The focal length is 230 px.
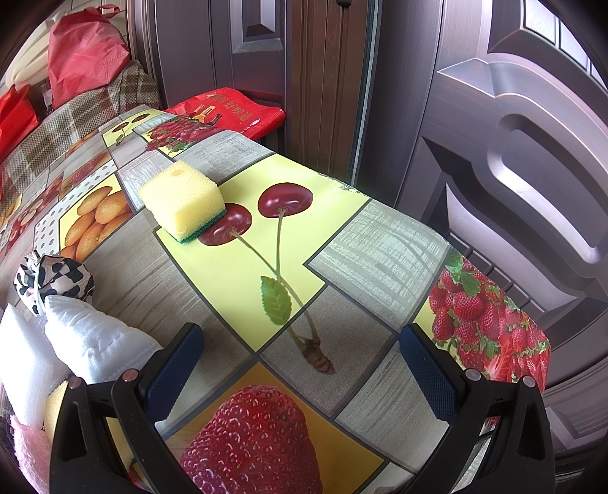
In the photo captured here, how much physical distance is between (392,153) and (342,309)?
0.362 meters

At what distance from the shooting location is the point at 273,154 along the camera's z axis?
0.201 metres

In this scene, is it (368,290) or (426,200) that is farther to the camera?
(426,200)

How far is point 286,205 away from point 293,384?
0.115m

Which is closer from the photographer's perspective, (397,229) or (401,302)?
(401,302)

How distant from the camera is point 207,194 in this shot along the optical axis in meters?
0.134

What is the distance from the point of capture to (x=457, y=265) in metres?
0.131

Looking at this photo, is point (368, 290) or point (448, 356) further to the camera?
point (368, 290)

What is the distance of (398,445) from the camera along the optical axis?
0.078 meters

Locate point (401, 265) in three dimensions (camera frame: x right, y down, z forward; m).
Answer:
(0.060, 0.004, 0.132)

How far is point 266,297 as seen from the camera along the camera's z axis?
0.123 meters

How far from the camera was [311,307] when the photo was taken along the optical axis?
0.396 ft

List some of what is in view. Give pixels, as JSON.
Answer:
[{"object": "white quilted fabric roll", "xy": [94, 342]}]

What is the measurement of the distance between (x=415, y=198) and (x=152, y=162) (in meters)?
0.436

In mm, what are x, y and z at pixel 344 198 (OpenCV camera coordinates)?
(31, -43, 164)

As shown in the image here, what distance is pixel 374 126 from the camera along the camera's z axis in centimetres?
35.5

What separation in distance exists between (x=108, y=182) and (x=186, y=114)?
1.516 ft

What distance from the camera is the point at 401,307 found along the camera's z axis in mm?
117
